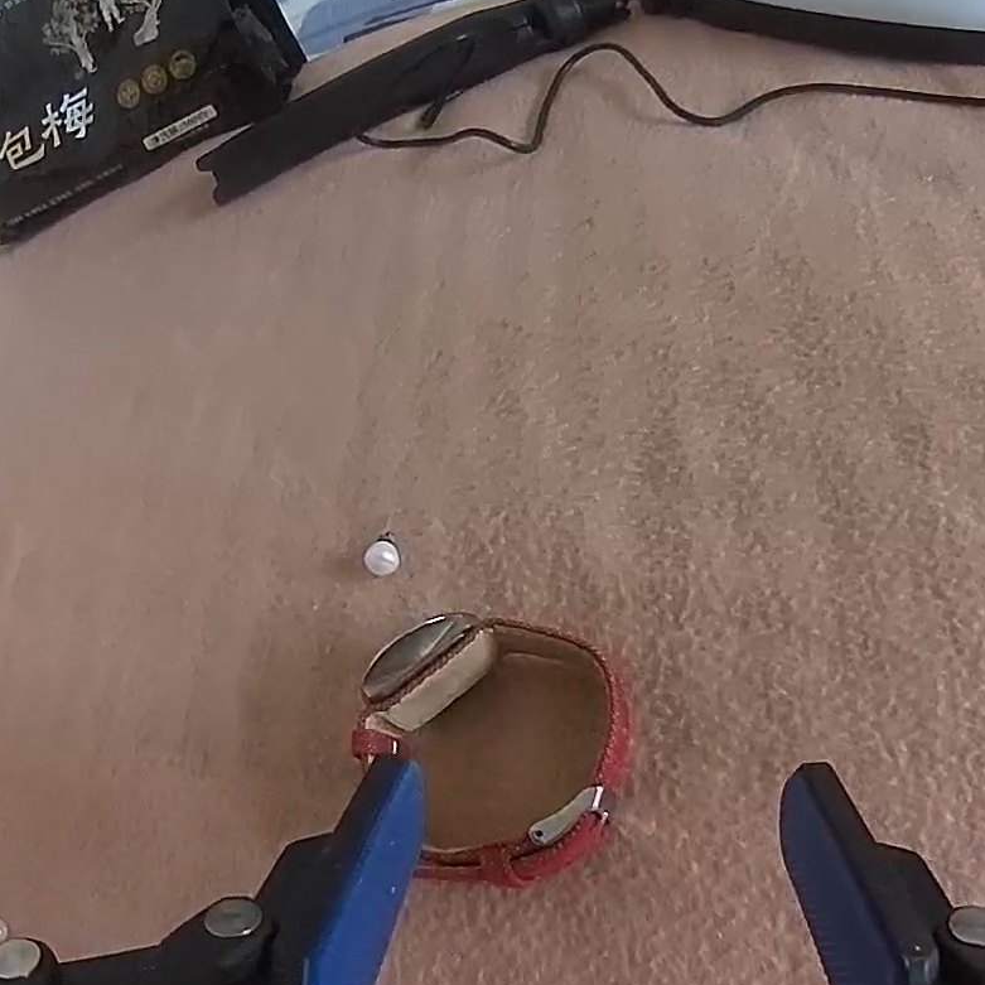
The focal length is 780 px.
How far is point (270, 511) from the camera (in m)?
0.217
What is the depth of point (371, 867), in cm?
9.0
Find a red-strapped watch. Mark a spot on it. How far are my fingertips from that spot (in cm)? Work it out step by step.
Where the fingertips would meet: pixel (597, 780), depth ≈ 12.9 cm
Red-strapped watch: pixel (524, 762), depth ≈ 16.9 cm
Forward = object depth - fingertip depth = 16.9 - 12.9 = 4.0 cm
Right of the fingertips ≈ -1.6 cm
Down from the fingertips ≈ 0.7 cm
Straight-line distance = sqrt(forward^2 + right^2 + down^2) = sqrt(4.0^2 + (-1.6)^2 + 0.7^2) = 4.4 cm
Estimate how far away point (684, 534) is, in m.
0.183
